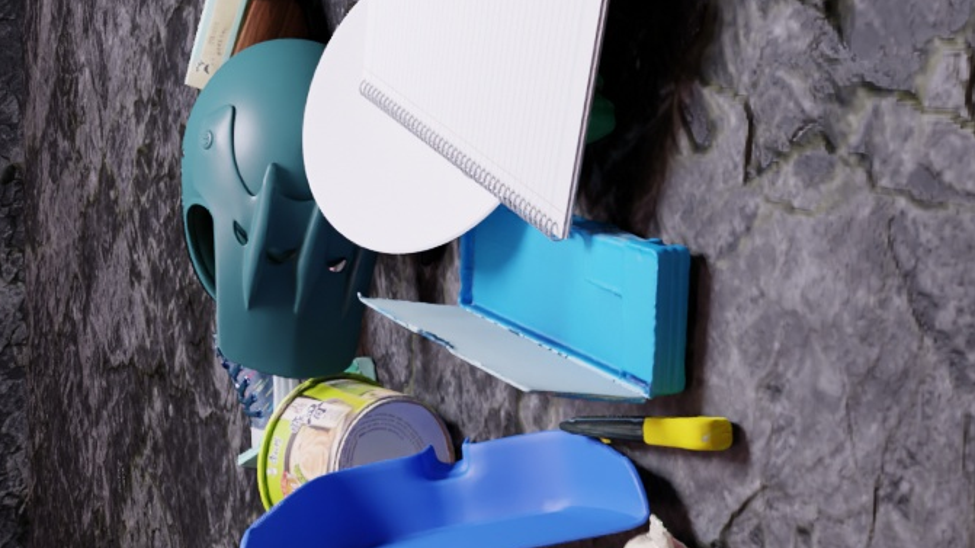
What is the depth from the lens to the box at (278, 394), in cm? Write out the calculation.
Opposite edges: (235, 459), (376, 365)
Real size parallel to the image plane ≈ 15.7 cm
Apparent size = √((376 - 235)² + (459 - 365)²) = 169 px
Focal length ≈ 1330 px
Depth = focal length · real size / apparent size = 1330 · 15.7 / 169 = 123.6 cm
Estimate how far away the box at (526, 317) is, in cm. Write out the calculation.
Opposite edges: (363, 298), (687, 342)
Real size parallel to the image plane ≈ 21.0 cm
Apparent size = √((687 - 363)² + (342 - 298)²) = 327 px
Depth = focal length · real size / apparent size = 1330 · 21.0 / 327 = 85.4 cm
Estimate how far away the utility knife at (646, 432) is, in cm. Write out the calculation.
Opposite edges: (563, 430), (734, 430)
Real size parallel to the image plane ≈ 10.4 cm
Apparent size = 734 - 563 = 171 px
Depth = focal length · real size / apparent size = 1330 · 10.4 / 171 = 80.9 cm
